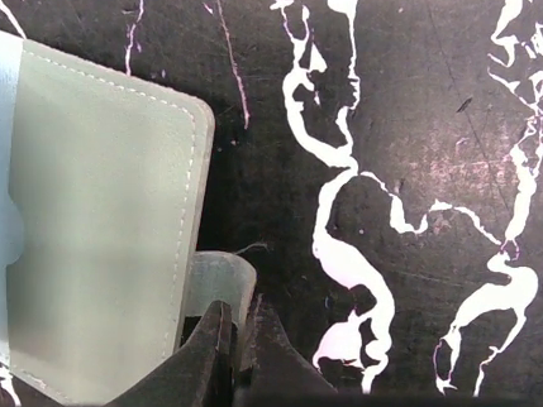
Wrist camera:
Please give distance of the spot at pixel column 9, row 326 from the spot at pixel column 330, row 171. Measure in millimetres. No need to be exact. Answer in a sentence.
I get 108 millimeters.
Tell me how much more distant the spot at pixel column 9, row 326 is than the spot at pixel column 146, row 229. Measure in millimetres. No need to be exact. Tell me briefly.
Close to 22 millimeters.
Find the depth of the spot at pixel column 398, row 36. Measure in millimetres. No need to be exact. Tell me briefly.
Approximately 137 millimeters.
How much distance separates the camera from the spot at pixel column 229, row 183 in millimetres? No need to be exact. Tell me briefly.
154 millimeters or so.
